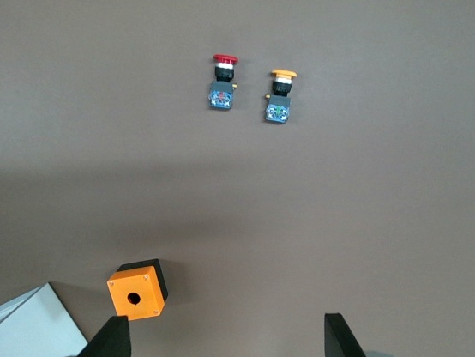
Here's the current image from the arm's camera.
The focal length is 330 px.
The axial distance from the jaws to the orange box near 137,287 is 36.5 centimeters.
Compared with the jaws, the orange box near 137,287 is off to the left.
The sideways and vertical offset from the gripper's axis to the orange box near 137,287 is 16.7 centimeters to the left and 12.7 centimeters down.
